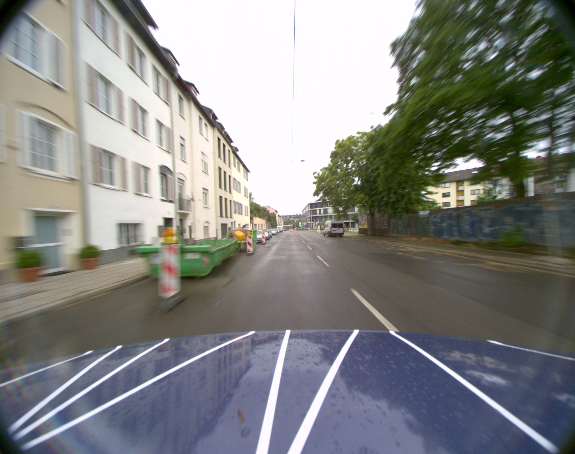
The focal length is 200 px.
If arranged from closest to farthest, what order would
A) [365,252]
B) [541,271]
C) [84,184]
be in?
[541,271]
[84,184]
[365,252]

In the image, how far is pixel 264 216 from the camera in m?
56.3

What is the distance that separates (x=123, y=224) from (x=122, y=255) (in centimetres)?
150

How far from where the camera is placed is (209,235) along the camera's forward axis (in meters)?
20.0

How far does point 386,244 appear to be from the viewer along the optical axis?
17218 mm

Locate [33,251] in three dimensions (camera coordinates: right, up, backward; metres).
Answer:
(-8.24, -0.70, -6.52)

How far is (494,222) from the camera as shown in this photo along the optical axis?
10.2 meters

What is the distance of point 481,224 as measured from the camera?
427 inches

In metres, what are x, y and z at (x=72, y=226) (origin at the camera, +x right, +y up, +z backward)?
(-8.00, 0.11, -7.47)

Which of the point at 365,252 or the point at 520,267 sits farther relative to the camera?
the point at 365,252

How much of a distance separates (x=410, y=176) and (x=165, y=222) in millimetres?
19767

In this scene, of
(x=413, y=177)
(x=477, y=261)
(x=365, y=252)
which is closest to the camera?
(x=477, y=261)

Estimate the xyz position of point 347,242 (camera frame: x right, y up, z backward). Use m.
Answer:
(6.46, -1.42, -22.08)

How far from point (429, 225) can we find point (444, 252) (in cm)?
437

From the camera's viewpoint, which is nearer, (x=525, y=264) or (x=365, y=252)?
(x=525, y=264)

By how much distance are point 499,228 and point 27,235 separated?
61.5ft

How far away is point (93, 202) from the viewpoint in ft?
27.4

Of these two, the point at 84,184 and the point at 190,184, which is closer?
the point at 84,184

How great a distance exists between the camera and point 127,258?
9.89m

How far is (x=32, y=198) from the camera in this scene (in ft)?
20.7

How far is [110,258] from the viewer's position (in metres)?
9.02

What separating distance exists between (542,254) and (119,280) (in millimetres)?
15838

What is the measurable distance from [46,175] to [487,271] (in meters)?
15.6
